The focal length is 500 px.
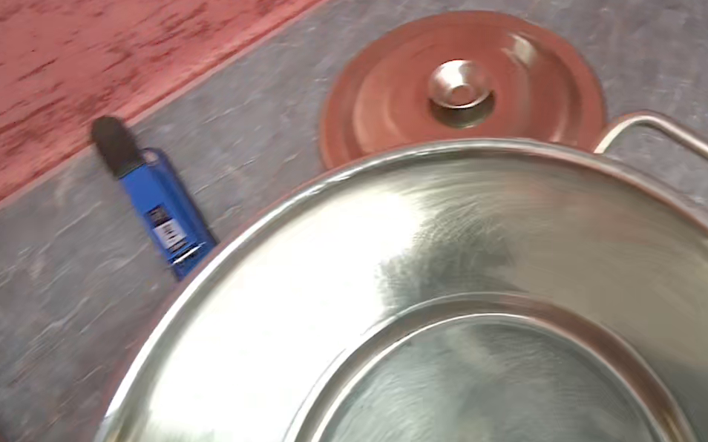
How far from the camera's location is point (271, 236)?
23.7 cm

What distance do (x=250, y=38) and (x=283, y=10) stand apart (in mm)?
50

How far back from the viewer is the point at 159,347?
0.217 meters

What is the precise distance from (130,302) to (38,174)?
197 mm

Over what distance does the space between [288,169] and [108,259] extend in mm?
157

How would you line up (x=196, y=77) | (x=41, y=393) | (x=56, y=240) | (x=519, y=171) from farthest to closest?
1. (x=196, y=77)
2. (x=56, y=240)
3. (x=41, y=393)
4. (x=519, y=171)

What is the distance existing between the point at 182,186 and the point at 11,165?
7.09 inches

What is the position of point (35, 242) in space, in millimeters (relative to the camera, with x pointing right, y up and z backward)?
(-259, -16, -507)

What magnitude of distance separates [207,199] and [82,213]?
112mm

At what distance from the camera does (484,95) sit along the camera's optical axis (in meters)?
0.428

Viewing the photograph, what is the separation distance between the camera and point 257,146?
50.3 cm

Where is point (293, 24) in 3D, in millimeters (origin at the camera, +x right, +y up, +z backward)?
(-60, 206, -587)

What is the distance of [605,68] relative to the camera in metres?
0.442

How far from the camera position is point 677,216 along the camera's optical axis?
0.184 m

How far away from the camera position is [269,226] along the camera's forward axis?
233mm

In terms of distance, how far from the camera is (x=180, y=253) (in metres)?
0.419

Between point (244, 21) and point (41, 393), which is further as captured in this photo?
point (244, 21)

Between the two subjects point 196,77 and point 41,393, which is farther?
point 196,77

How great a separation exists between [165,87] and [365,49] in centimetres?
20.9

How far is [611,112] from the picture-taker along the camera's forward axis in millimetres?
415

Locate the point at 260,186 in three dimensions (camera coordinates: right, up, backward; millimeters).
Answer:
(-75, 29, -476)

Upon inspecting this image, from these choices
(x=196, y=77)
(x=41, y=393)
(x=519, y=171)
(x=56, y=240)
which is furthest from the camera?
(x=196, y=77)

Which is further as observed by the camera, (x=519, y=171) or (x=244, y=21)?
(x=244, y=21)
